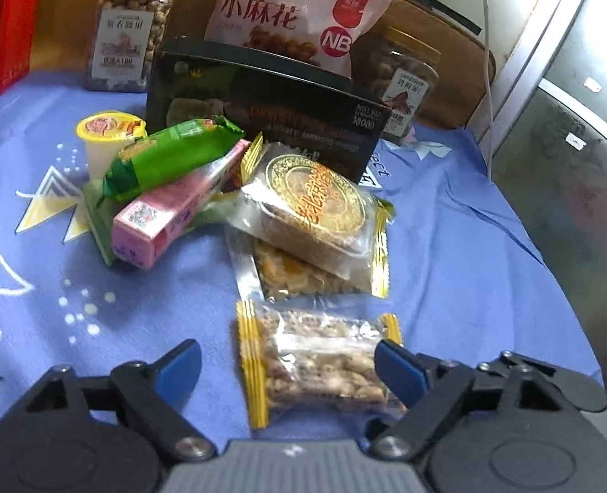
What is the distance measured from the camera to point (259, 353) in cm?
15.5

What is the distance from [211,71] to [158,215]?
0.144m

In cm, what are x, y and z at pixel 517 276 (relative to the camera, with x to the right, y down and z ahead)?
(24.8, 3.1, 33.6)

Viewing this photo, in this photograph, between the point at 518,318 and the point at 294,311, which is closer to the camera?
the point at 294,311

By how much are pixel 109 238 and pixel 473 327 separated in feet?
0.865

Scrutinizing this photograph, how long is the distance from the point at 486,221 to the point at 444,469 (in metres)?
0.428

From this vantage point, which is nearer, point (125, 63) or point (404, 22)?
point (125, 63)

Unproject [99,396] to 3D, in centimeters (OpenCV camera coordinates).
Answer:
(-5.8, 4.2, 7.7)

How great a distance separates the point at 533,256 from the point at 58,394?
524mm

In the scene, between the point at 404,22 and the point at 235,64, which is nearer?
the point at 235,64

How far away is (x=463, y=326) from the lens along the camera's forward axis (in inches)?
9.36

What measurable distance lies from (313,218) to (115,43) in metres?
0.330

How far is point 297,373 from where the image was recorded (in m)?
0.147

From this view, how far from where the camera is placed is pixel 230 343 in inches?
6.44

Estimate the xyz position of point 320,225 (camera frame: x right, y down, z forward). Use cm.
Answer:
(1.0, -1.2, 19.3)

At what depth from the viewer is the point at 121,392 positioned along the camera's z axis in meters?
0.073

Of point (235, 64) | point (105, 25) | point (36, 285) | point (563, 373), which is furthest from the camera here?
point (105, 25)

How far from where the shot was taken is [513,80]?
0.533 m

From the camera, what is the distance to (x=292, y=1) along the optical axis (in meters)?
0.344

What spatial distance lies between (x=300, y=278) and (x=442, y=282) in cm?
13.6

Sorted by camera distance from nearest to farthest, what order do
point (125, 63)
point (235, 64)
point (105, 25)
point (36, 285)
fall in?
1. point (36, 285)
2. point (235, 64)
3. point (105, 25)
4. point (125, 63)

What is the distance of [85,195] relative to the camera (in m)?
0.184

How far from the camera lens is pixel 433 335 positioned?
8.63 inches
